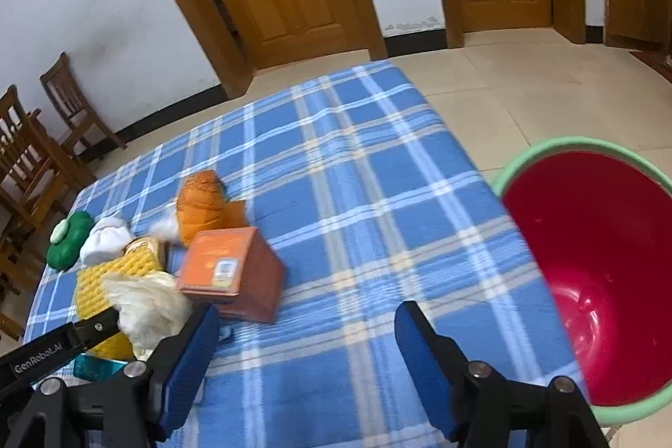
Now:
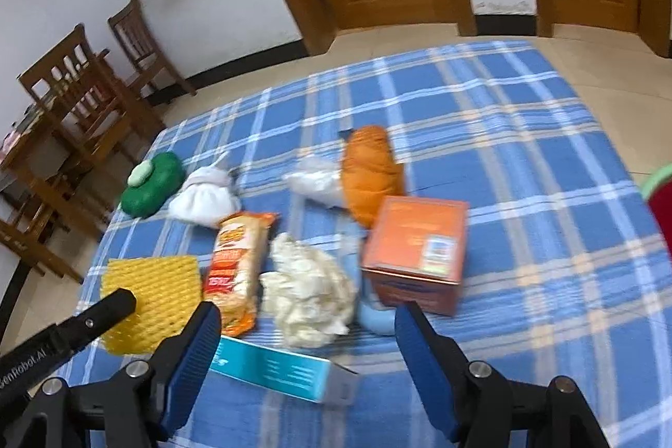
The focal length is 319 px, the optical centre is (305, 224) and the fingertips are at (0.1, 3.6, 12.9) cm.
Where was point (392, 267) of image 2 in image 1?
[194, 287]
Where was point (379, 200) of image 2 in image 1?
[194, 235]
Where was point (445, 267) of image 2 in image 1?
[228, 282]
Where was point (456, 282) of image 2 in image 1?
[236, 293]
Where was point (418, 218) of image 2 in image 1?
[216, 245]
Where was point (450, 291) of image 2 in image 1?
[255, 302]
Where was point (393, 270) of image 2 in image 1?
[195, 289]
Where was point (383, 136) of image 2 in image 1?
[211, 178]
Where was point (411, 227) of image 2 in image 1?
[209, 254]
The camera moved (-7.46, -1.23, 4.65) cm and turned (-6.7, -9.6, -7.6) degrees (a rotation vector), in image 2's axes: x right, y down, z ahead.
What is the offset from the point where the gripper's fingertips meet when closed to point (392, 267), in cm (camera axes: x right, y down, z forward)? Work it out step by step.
Same point in image 1: (194, 287)
Lens distortion: too large to triangulate
Depth: about 13.6 cm
Right of the camera = (x - centre x) * depth / focal length = (392 - 305) * 13.6 / 319 = 3.7 cm
Down from the camera = (y - centre y) * depth / focal length = (267 - 224) * 13.6 / 319 = 1.8 cm
From the fingertips = (right, down, depth) - fingertips = (3.7, 1.8, 13.6) - (0.1, 3.6, 12.9) = (3.6, -1.8, 0.7) cm
Is that point where the fingertips would close? maybe
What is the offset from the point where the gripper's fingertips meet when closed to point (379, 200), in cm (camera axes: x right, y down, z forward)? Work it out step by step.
Same point in image 1: (194, 235)
Lens distortion: small
Corrected for the turn = (194, 235) rotated by (6.7, 9.6, 7.6) degrees = (253, 187)
Disparity in x = 253 - 379 = -126 px
Pixels from centre = 253 - 305 = -52 px
Depth = (focal length * move right - pixels from centre * move ahead) / disparity = (319 * (-7.46) - (-52) * 4.65) / (-126) = (-2379.74 - (-241.8)) / (-126) = -2137.94 / (-126) = 17.0 cm
Right of the camera = (x - centre x) * depth / focal length = (379 - 305) * 17.0 / 319 = 3.9 cm
Down from the camera = (y - centre y) * depth / focal length = (200 - 224) * 17.0 / 319 = -1.3 cm
From the fingertips = (right, down, depth) - fingertips = (3.9, -1.3, 17.0) - (0.1, 3.6, 12.9) = (3.8, -4.9, 4.1) cm
Is that point where the fingertips would close? no
